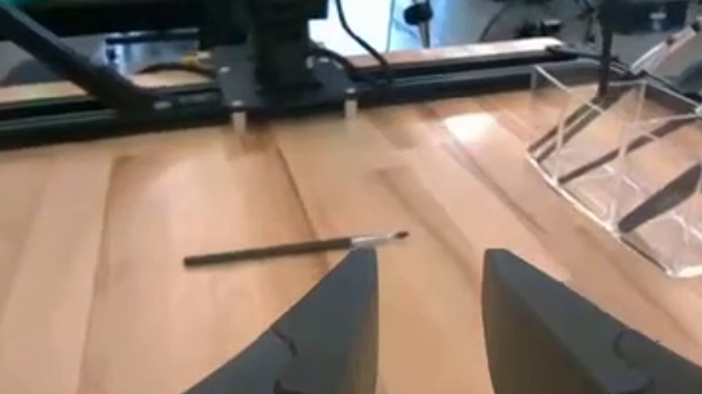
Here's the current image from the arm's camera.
Can you tell me which is farther away, point 43,88 or point 431,393?
Answer: point 43,88
What distance separates point 402,85 from the camera (cm)? Digits only.
Answer: 62.2
How much deeper does point 238,169 sit in the image than point 695,303 (cm)? Digits only.
Answer: 15.8
From this vantage point, how far off is point 257,316 (cm)? Digits only.
Answer: 34.3
Say whether point 538,295 is located less than 4 cm from the camera that shot this. True or false?
Answer: False.
Calculate the distance from point 695,303 to point 402,85. I need it in cm. Digits only.
Answer: 35.7
